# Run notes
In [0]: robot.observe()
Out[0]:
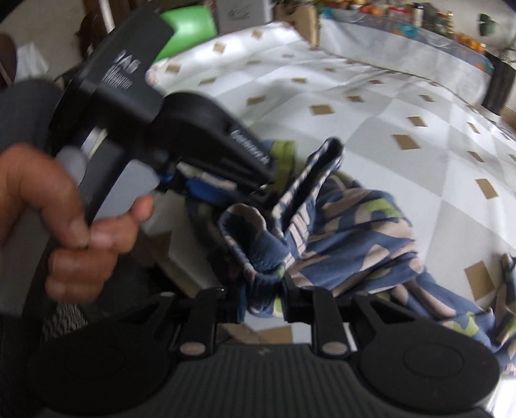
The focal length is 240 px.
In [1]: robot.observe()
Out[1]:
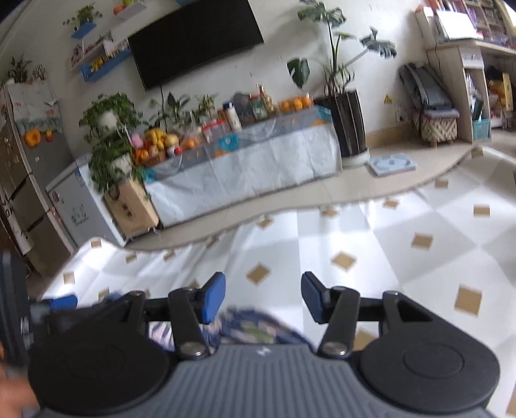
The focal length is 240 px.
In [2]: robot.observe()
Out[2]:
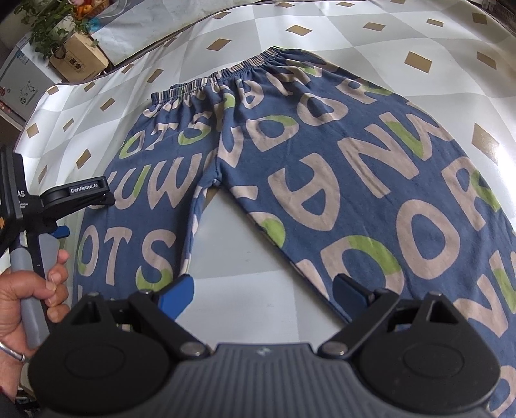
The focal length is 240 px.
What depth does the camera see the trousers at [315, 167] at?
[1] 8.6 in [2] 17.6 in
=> 1
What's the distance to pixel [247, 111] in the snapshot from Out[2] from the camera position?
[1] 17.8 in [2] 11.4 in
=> 2
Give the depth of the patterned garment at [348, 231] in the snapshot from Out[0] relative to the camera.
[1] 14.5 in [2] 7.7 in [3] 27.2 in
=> 2
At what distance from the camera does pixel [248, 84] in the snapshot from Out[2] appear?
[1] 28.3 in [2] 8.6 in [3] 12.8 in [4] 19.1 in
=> 3
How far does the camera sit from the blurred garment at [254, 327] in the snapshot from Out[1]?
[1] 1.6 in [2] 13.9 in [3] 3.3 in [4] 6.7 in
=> 2
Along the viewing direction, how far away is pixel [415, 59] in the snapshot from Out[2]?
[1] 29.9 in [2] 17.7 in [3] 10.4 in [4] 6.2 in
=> 3
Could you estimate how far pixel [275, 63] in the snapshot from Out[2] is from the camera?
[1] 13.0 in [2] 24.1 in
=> 1
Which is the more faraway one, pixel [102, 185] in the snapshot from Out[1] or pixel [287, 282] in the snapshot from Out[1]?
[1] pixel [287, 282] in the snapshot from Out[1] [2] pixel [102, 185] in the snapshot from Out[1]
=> 2
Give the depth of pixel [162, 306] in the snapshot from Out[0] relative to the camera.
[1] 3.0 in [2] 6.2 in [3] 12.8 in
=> 1
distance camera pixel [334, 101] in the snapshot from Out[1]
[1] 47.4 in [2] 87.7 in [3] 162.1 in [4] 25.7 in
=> 1
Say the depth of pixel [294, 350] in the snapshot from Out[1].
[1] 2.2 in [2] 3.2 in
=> 1
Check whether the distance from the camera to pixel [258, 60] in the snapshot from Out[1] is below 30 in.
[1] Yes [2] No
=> 2
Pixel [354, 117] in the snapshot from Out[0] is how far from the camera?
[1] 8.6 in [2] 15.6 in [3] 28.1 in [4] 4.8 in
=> 2
